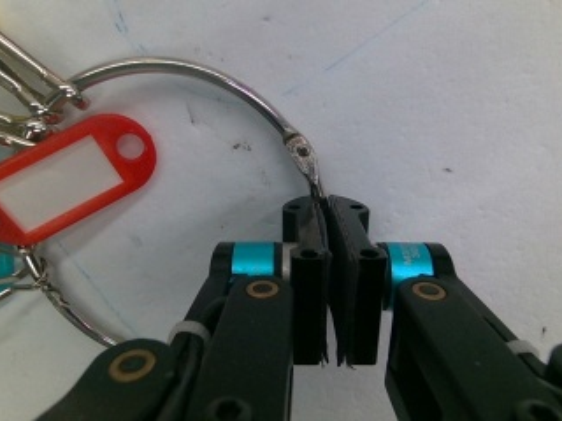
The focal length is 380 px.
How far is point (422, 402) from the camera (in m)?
0.07
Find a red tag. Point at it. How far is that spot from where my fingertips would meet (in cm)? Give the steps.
Where the fingertips would meet: pixel (317, 235), depth ≈ 11.4 cm
Red tag: pixel (32, 195), depth ≈ 9.5 cm
Ahead = object depth − fingertip depth = 9.5 − 11.4 = -1.9 cm
Right of the fingertips ≈ -7.3 cm
Down from the fingertips ≈ -1.1 cm
Distance = √(ahead² + right² + down²) = √((-1.9)² + (-7.3)² + (-1.1)²) = 7.6 cm
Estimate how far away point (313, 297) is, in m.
0.07
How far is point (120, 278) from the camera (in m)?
0.11
